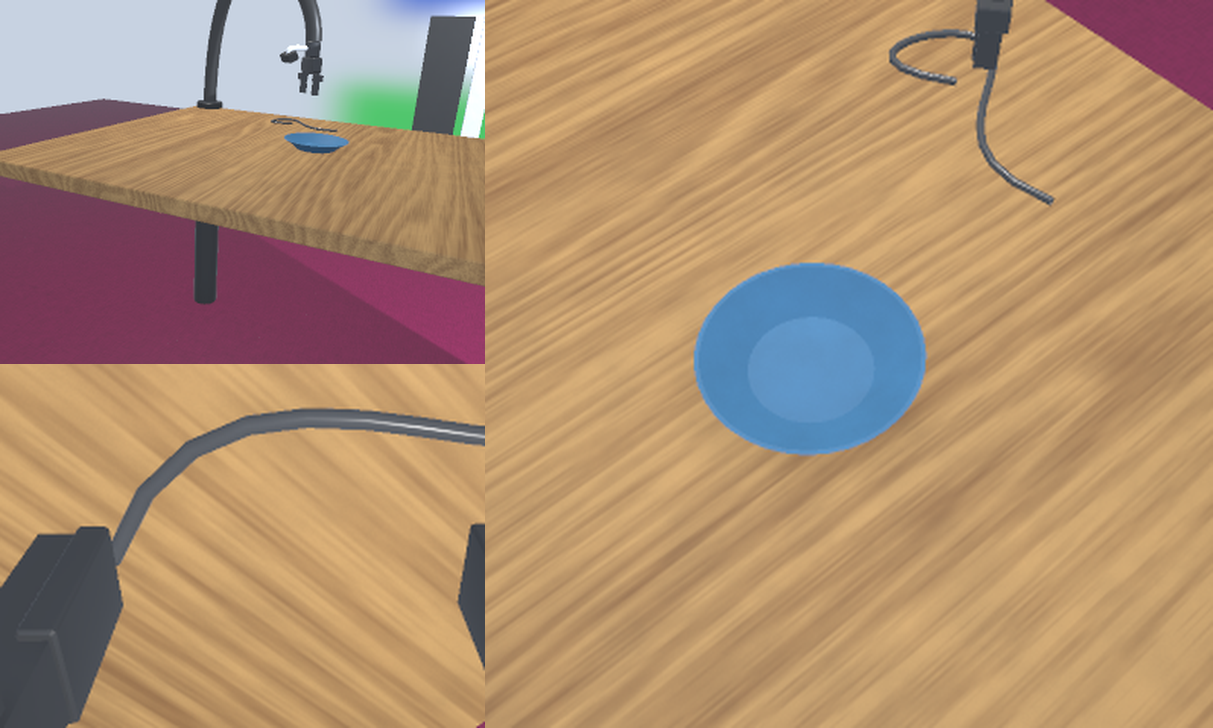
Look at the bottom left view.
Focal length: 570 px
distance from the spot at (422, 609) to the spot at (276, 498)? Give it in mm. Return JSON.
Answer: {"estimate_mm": 76}
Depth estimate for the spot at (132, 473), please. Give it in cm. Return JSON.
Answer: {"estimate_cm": 20.5}
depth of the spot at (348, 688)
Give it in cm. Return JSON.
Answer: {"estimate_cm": 25.2}
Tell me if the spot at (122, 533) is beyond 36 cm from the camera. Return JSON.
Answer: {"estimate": false}
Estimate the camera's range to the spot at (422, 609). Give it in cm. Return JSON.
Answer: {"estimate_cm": 22.5}
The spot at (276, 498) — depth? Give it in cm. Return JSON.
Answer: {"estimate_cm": 20.5}
